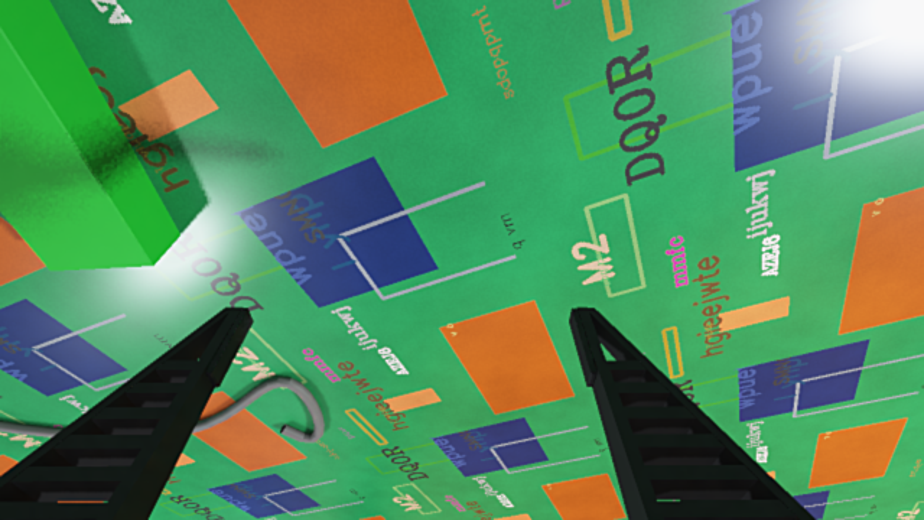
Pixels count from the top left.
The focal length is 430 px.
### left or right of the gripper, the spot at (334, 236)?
left

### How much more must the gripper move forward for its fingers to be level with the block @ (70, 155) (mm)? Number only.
52

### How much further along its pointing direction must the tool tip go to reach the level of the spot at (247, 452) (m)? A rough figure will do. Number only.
0.07

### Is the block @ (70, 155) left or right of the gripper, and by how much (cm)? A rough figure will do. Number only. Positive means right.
-10

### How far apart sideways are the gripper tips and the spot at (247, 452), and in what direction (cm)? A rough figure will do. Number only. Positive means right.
-12

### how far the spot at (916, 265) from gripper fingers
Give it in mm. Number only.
214

